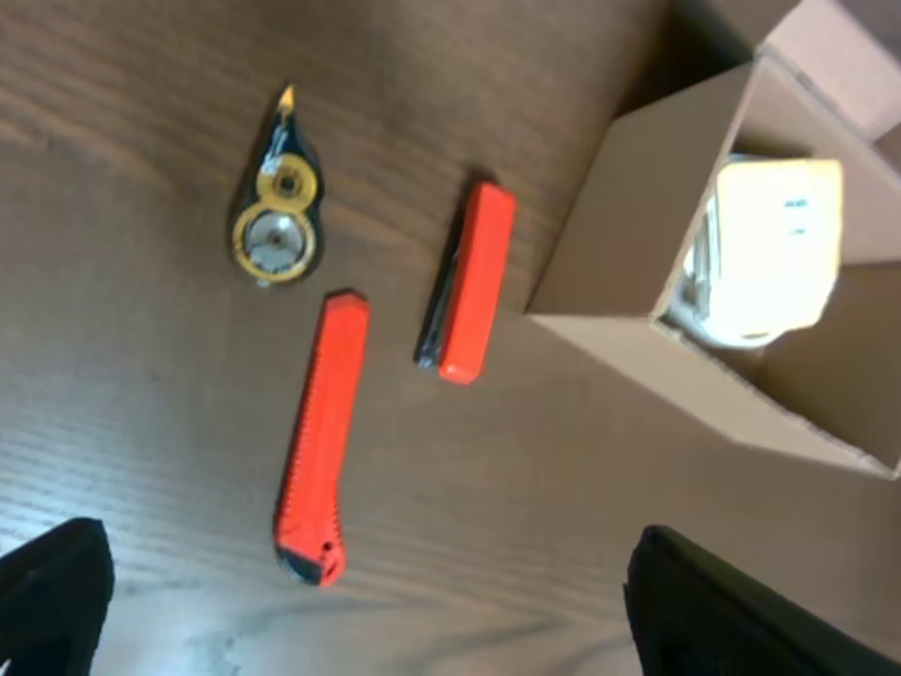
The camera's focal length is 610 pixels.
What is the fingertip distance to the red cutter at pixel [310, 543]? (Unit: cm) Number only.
22.0
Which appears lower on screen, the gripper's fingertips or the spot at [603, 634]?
the spot at [603, 634]
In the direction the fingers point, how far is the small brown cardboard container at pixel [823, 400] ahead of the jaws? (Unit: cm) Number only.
24.7
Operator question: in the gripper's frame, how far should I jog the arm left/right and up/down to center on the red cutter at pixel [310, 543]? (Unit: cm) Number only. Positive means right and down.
[-2.7, 15.2]
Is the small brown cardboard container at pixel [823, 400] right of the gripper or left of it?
right
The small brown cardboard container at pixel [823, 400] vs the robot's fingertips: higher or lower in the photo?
higher
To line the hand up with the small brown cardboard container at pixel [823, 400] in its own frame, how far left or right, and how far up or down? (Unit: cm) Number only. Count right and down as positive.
[28.1, 12.5]
